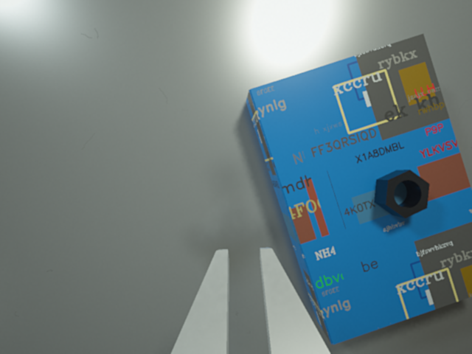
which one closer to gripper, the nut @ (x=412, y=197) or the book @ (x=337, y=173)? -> That would be the book.
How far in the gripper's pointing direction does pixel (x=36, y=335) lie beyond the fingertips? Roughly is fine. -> Pixel (x=36, y=335) is 0.02 m ahead.
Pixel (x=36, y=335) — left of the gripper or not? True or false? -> True
